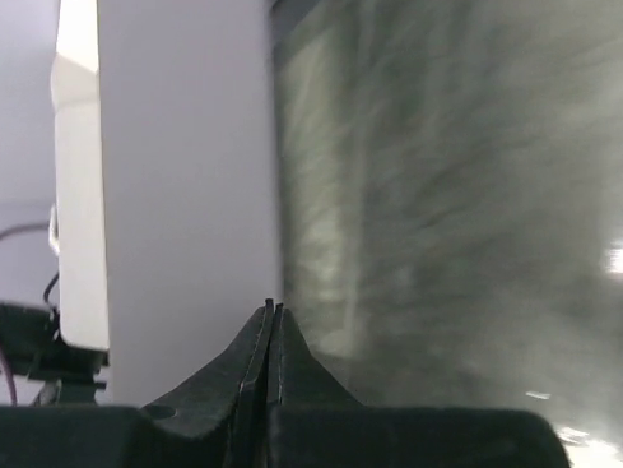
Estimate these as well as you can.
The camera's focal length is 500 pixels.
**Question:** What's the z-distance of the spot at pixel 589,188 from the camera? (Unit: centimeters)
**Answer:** Close to 13.2 centimeters.

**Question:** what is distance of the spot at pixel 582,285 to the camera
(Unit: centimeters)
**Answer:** Roughly 13.4 centimeters from the viewpoint.

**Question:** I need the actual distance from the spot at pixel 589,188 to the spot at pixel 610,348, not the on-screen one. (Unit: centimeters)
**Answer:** Straight line: 4.2 centimeters.

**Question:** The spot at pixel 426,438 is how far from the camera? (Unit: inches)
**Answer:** Roughly 1.3 inches from the viewpoint.

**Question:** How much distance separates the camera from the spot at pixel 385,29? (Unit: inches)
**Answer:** About 7.9 inches.

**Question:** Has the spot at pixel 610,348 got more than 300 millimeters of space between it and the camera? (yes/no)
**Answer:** No.

